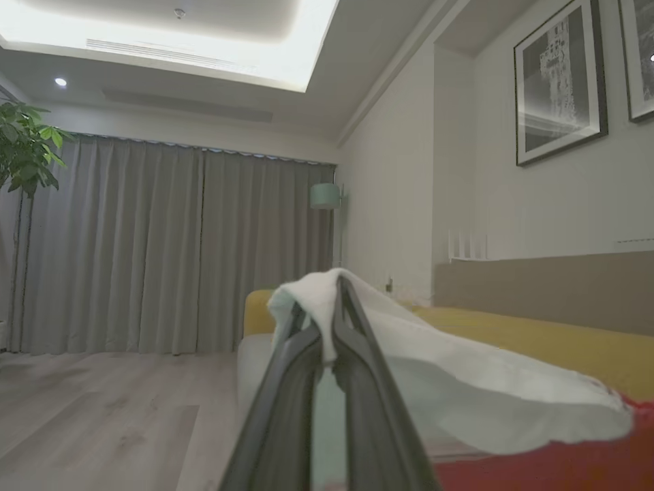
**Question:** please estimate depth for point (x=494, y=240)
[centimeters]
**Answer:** Around 171.2 cm.

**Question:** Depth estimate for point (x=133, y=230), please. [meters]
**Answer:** Around 3.117 m.

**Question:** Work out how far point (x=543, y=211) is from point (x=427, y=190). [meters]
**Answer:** Around 0.589 m.

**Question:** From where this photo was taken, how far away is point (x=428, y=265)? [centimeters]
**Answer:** Around 179.6 cm.

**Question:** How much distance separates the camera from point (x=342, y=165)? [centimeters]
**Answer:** Around 350.6 cm.

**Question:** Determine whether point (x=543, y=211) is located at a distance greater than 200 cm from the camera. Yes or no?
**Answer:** No.

